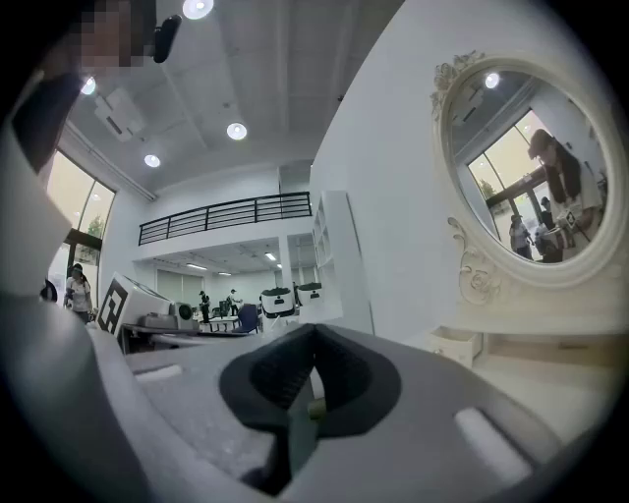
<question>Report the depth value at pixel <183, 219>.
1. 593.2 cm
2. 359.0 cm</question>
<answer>2</answer>
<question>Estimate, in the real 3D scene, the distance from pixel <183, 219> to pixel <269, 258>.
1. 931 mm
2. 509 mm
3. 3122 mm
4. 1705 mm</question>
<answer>3</answer>
